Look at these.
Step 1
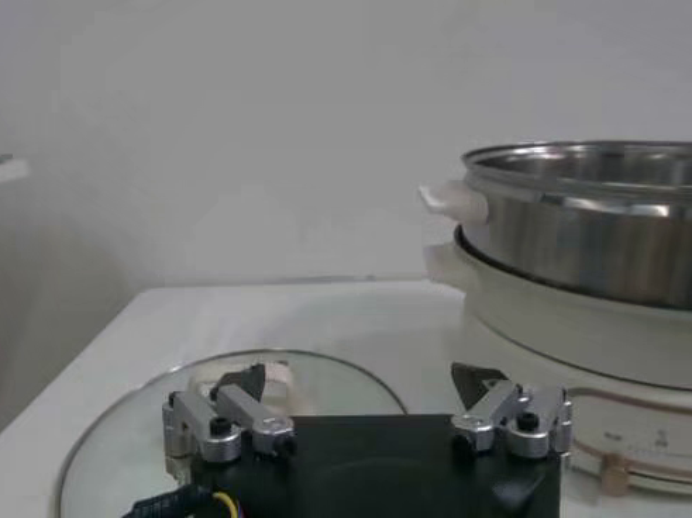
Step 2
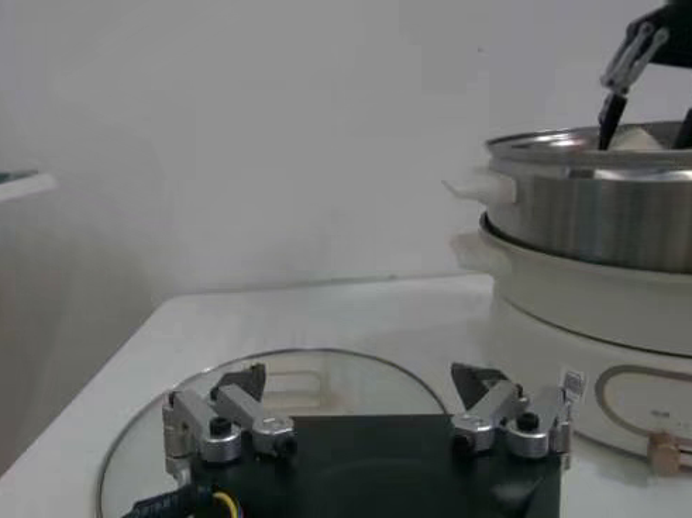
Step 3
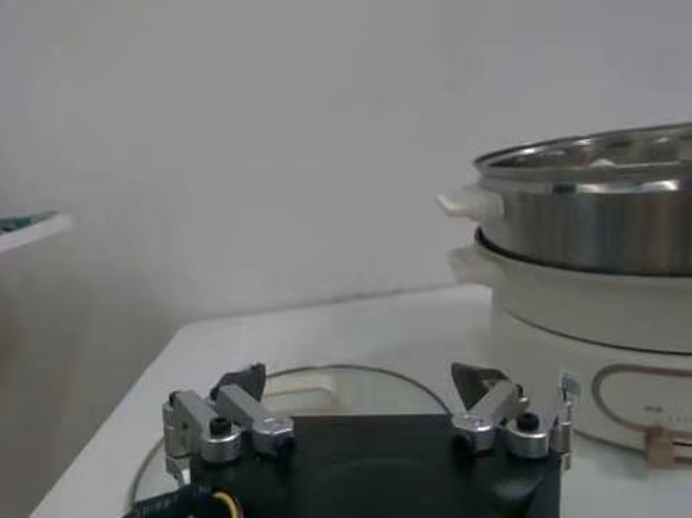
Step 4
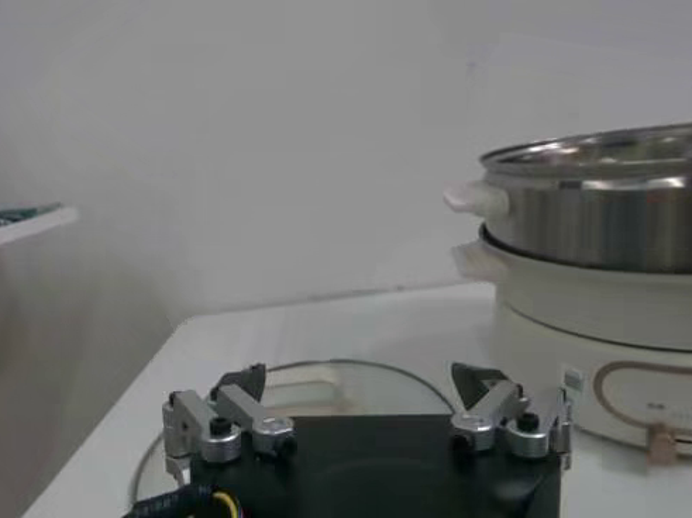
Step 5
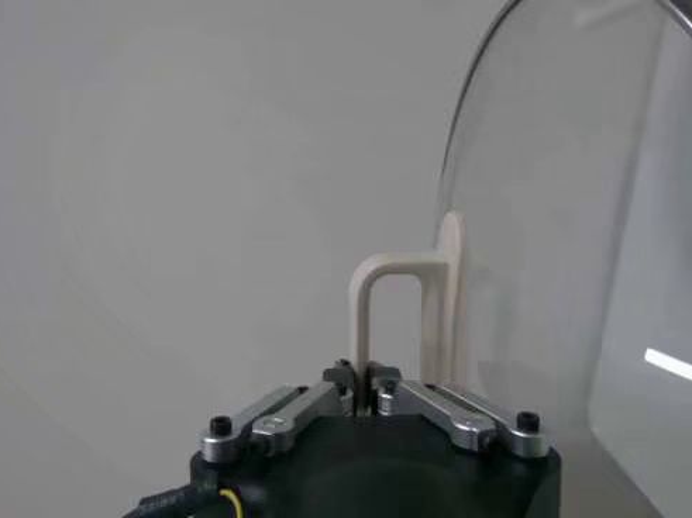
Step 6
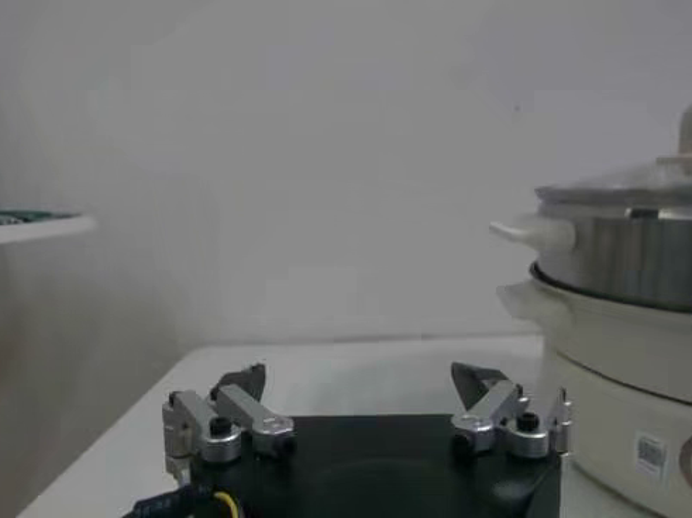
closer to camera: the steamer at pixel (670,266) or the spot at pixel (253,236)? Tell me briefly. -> The steamer at pixel (670,266), by the look of it.
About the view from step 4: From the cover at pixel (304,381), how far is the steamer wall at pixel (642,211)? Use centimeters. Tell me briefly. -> About 27.6 cm apart.
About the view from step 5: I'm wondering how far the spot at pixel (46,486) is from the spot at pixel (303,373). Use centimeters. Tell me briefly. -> Roughly 43.5 cm.
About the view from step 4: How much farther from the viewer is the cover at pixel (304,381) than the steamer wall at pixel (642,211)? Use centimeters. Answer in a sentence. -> It's 9.7 cm deeper.
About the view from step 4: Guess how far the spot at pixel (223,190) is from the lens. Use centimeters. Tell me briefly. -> Depth: 71.3 cm.
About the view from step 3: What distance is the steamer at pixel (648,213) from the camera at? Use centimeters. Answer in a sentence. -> I'd estimate 28.8 cm.
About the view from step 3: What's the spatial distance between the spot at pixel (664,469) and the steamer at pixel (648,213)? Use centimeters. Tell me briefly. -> About 19.0 cm, straight-line.
